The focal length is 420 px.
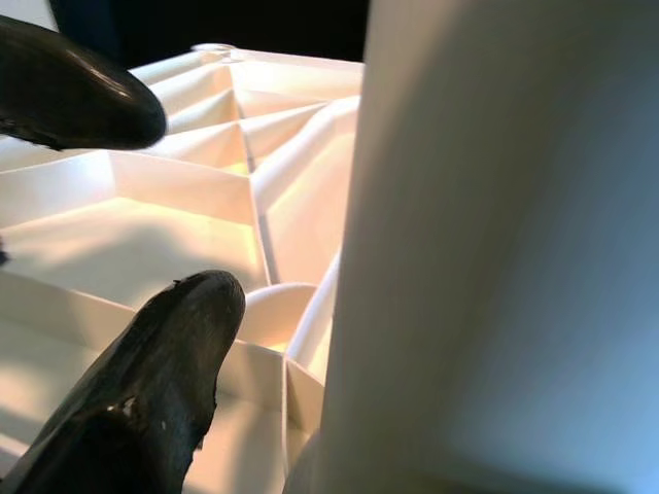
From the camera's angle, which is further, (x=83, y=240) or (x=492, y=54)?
(x=83, y=240)

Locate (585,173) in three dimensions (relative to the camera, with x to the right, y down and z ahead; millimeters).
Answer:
(27, -8, 44)

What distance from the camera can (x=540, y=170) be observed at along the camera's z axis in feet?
0.145

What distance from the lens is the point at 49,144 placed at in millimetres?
93

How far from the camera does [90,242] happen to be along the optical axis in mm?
176

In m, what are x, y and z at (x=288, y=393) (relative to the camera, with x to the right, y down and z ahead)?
(-0.011, 0.040, 0.111)

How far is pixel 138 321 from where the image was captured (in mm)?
68

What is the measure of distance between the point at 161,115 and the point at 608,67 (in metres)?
0.088

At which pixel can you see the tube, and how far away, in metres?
(493, 258), 0.049 metres

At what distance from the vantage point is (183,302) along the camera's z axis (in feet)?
0.241

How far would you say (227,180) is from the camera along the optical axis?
0.193m

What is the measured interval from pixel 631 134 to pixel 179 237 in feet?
0.566

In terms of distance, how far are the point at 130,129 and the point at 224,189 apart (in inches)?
4.15

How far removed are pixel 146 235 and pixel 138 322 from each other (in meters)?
0.128

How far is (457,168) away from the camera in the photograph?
44 millimetres

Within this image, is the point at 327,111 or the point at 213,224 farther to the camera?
the point at 327,111

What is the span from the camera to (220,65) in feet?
1.178

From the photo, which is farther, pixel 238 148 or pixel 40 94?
pixel 238 148
